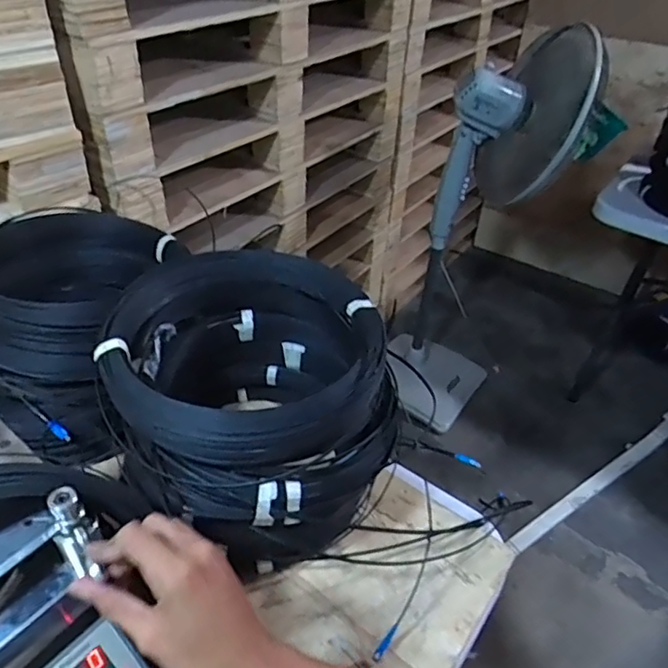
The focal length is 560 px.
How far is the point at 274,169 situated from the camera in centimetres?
135.5

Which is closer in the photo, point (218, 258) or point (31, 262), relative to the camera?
point (218, 258)

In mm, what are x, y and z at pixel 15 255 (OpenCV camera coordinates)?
(-485, -120, 860)

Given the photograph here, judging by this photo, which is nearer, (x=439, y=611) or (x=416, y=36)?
(x=439, y=611)

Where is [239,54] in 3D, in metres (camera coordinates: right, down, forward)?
(-0.214, -0.634, 1.282)

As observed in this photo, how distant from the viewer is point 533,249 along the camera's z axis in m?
2.535

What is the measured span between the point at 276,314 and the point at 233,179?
0.639 meters

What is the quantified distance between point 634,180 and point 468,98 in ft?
1.952

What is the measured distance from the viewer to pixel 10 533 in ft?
1.364

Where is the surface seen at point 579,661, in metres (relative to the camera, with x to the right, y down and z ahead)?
(0.597, 0.795, 1.372)

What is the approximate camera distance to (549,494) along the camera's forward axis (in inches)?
70.30

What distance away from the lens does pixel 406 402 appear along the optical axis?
6.066 ft

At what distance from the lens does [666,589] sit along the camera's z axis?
1491 millimetres

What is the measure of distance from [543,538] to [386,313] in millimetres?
1005

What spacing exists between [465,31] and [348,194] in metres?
0.666

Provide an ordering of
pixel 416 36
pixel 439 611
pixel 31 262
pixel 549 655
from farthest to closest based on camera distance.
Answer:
pixel 416 36 → pixel 549 655 → pixel 31 262 → pixel 439 611

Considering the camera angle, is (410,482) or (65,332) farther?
(410,482)

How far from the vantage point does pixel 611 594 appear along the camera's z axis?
149.2cm

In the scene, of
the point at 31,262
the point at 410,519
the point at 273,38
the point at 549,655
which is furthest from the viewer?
the point at 549,655

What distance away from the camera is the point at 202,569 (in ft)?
1.212

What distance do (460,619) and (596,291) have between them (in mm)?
2205

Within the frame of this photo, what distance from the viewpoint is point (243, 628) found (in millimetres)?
379

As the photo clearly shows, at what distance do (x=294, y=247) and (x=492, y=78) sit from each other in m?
0.624
